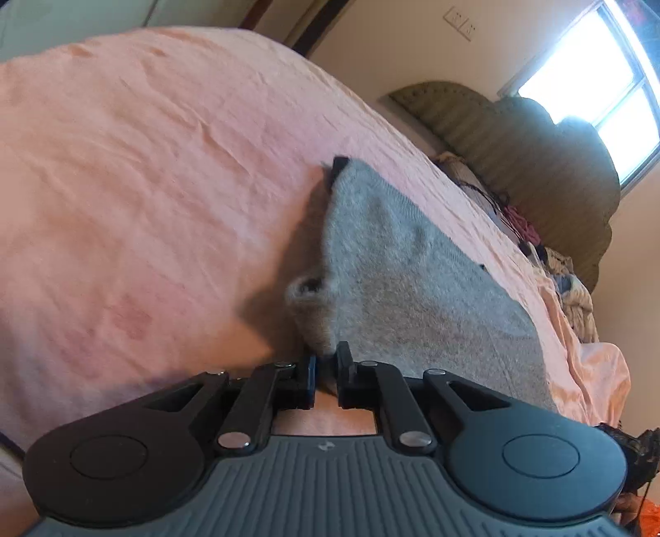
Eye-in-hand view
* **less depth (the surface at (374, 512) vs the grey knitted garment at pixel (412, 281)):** the surface at (374, 512)
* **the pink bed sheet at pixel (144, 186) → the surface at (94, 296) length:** 78 mm
